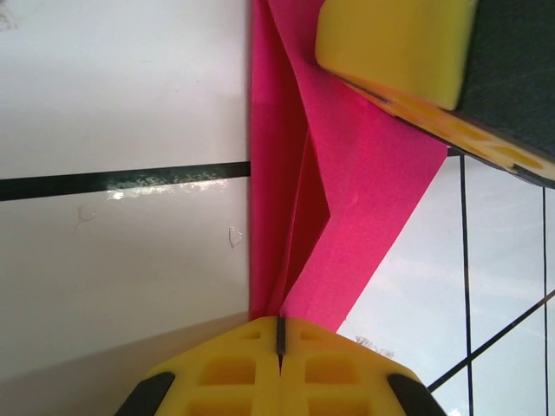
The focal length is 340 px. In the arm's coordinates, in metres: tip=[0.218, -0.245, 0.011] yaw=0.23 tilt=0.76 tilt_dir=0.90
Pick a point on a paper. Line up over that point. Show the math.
Paper: at (347, 182)
Going straight down, the gripper lands at: (270, 329)
Offset right in the image: about 0.025 m
Offset up in the image: about 0.042 m
Image right, in the arm's axes = (cos(yaw), sin(yaw)) = (cos(0.23), sin(0.23)) = (0.974, 0.228)
Image up, in the arm's axes = (-sin(yaw), cos(yaw)) = (-0.228, 0.974)
Move = offset right * image right + offset up * image up = 0.025 * (0.974, 0.228) + 0.042 * (-0.228, 0.974) = (0.015, 0.047) m
New position = tip + move = (0.218, -0.245) + (0.015, 0.047) = (0.233, -0.198) m
Distance to move = sqrt(0.015^2 + 0.047^2) = 0.049 m
Lined up before moving (within 0.02 m)? 0.049 >= 0.02, so no
